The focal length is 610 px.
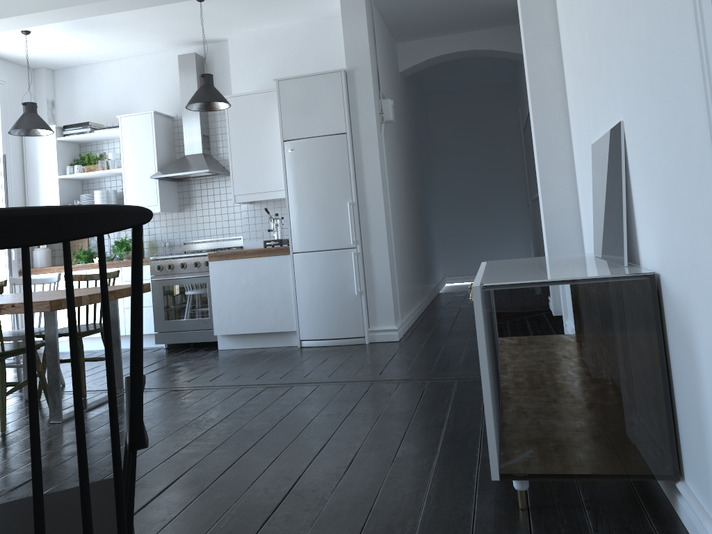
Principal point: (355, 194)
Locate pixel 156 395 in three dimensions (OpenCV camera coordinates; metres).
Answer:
(-1.31, 1.32, 4.02)

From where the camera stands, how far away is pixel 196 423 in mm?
3278

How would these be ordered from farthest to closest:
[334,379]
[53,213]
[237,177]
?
1. [237,177]
2. [334,379]
3. [53,213]

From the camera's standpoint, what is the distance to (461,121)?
9926 millimetres

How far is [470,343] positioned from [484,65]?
4.81 metres

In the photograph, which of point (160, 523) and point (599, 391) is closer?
point (160, 523)

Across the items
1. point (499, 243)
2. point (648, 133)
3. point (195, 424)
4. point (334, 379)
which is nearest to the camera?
point (648, 133)

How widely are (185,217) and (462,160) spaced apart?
4.94 meters

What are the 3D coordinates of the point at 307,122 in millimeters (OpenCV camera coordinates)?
(-424, -626, 5377)

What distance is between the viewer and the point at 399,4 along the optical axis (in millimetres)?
5920

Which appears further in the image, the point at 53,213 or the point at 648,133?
the point at 648,133

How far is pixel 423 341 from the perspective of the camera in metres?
5.08

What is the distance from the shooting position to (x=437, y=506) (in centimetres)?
205

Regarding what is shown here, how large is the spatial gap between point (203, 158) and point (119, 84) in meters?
1.51

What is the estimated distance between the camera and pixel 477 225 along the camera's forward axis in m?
9.80

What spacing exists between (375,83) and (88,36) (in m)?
2.91

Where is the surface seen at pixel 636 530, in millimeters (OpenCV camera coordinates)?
(817, 978, 1782)

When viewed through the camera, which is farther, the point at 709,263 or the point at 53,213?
the point at 709,263

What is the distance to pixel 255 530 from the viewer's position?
2000 millimetres

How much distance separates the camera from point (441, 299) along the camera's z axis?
7872 mm

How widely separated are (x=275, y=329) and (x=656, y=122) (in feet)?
13.8

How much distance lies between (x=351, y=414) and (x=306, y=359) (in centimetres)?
159

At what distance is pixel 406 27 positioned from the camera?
6613mm
